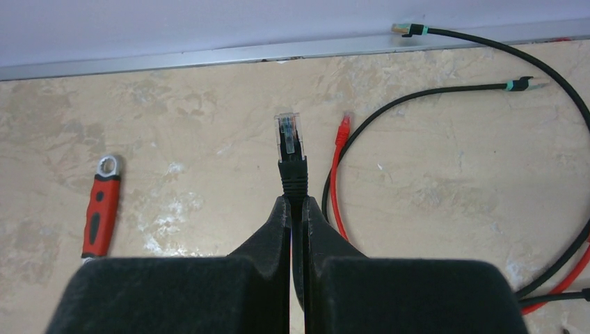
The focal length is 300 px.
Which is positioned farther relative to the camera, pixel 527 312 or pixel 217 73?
pixel 217 73

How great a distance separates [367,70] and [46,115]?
18.29 inches

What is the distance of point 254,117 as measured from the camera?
386 millimetres

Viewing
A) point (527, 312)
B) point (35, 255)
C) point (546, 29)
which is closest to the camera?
point (527, 312)

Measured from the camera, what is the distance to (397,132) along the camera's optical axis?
35.4 centimetres

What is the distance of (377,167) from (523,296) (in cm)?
19.8

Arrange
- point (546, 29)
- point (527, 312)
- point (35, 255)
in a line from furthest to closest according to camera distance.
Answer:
point (35, 255), point (546, 29), point (527, 312)

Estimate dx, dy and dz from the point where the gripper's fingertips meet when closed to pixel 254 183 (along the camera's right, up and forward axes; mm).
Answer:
(-54, 11, 224)

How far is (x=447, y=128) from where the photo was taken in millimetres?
345

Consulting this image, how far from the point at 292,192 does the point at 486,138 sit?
0.292 meters

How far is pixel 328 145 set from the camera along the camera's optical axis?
36.5cm

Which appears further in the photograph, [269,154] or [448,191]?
[269,154]

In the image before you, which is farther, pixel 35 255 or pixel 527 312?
pixel 35 255

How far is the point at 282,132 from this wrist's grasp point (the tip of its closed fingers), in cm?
4.6

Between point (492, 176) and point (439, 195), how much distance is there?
2.38 inches

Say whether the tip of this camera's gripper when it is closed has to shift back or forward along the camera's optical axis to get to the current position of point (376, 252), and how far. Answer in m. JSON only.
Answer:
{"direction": "forward", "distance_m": 0.187}

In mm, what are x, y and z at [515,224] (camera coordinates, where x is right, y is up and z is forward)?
(228, -57, 317)

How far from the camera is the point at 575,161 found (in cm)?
31.8

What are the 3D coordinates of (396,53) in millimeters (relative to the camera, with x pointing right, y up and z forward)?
(118, 144, 370)

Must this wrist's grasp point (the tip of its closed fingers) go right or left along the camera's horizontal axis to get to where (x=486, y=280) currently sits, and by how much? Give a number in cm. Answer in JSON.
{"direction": "right", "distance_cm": 2.2}

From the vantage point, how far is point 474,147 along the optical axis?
0.337 meters

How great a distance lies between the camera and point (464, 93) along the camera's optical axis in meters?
0.349

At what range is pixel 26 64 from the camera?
0.470m

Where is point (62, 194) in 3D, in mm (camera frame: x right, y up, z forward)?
(-330, -32, 414)

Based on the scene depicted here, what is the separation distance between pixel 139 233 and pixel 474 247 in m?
0.399

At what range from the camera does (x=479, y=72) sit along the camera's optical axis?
13.77 inches

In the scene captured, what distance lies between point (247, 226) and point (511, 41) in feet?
1.265
